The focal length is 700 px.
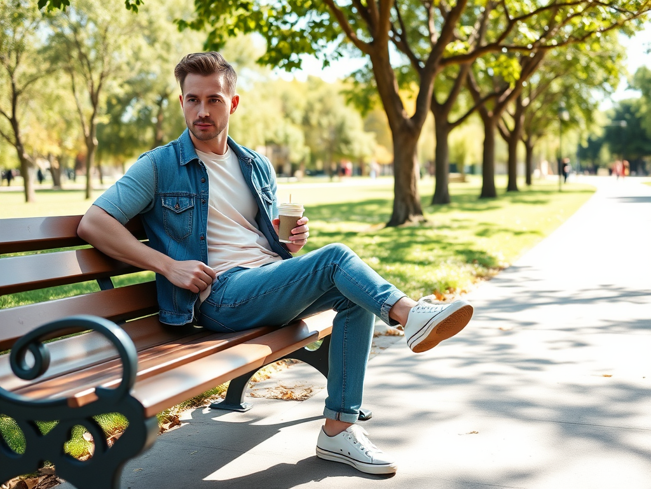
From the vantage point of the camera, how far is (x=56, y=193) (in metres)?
46.1

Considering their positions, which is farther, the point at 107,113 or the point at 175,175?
the point at 107,113

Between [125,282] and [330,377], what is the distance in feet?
19.1

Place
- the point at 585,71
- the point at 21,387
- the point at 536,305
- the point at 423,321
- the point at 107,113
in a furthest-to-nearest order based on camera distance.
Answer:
the point at 107,113, the point at 585,71, the point at 536,305, the point at 423,321, the point at 21,387

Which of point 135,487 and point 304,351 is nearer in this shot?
point 135,487

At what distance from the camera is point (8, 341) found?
2.54 meters

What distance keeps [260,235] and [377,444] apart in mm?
1162

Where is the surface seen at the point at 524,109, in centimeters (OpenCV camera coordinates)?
(965, -654, 3388)

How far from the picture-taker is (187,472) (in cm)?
295

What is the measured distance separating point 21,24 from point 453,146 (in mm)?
36303

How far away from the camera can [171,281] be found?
2988 millimetres

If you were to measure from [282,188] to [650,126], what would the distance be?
3941cm

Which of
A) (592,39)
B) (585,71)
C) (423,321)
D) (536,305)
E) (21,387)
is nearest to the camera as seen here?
(21,387)

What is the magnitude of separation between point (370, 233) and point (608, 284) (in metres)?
6.55

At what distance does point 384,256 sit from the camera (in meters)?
9.69

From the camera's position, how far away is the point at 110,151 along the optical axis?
1880 inches

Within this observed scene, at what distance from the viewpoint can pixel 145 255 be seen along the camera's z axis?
9.80 feet

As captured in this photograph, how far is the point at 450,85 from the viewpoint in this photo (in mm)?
31031

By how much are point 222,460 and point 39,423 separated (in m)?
1.11

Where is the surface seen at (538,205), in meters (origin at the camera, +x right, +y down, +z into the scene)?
(6.76, -1.24, 22.27)

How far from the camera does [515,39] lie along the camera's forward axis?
2297 cm

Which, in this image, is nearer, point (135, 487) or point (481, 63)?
point (135, 487)

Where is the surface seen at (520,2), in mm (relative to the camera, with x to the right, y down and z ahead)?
(4288, -5292, 15352)
